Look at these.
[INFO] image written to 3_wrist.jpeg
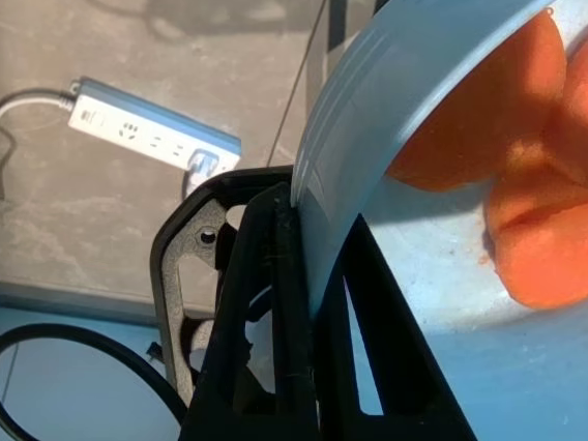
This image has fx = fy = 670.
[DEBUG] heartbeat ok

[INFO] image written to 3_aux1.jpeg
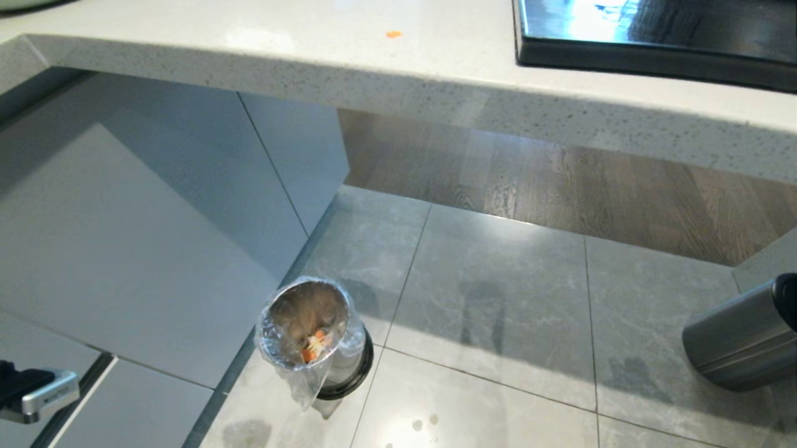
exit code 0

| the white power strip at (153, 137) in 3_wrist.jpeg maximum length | 20.8 centimeters |
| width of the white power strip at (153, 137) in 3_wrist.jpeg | 6.0 centimeters |
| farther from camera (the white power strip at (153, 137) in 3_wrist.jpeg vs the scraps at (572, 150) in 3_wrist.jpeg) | The white power strip |
